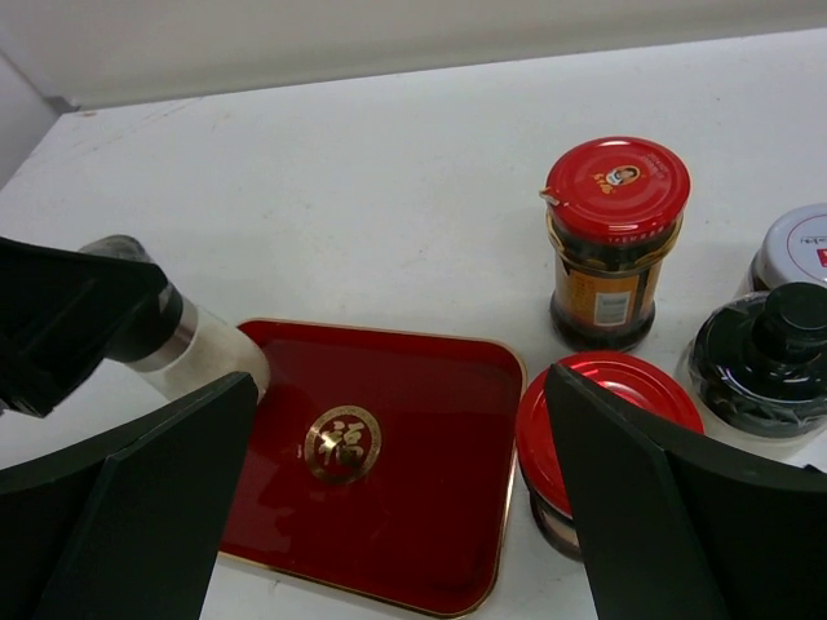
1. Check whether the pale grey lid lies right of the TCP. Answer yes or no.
yes
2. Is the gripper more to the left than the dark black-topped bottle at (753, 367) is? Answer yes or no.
yes
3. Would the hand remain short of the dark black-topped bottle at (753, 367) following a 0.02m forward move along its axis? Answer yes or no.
yes
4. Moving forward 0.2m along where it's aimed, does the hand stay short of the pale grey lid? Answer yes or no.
no
